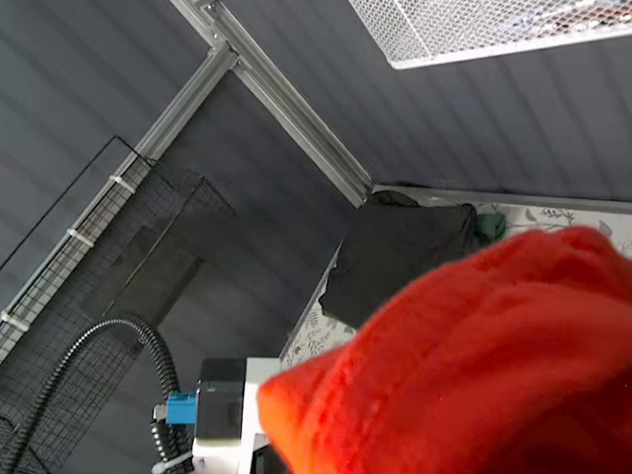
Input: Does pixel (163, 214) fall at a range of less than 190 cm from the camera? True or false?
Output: true
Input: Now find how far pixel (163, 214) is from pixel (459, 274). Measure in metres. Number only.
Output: 0.783
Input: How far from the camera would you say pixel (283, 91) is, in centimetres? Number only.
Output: 91.3
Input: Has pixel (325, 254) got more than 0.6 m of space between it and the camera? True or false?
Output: true
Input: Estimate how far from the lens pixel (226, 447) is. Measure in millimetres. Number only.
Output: 287
